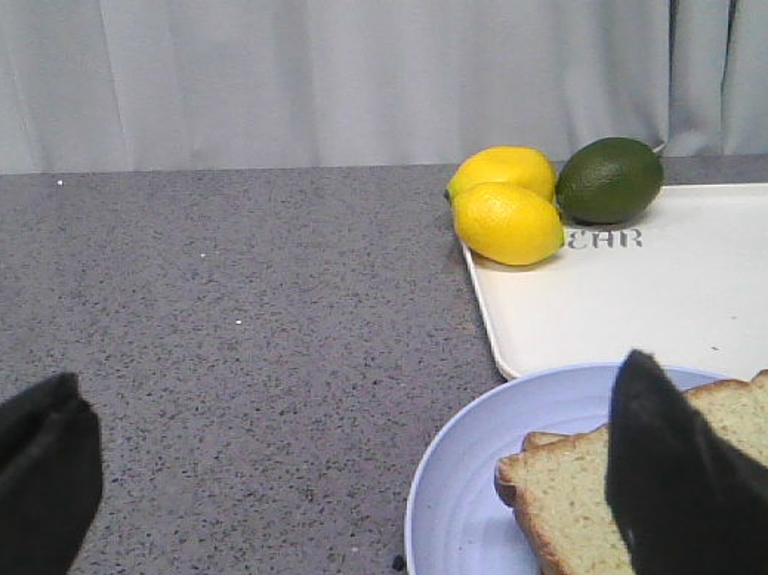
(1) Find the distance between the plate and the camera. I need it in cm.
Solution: 31.4
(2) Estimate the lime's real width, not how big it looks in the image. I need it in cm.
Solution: 7.8
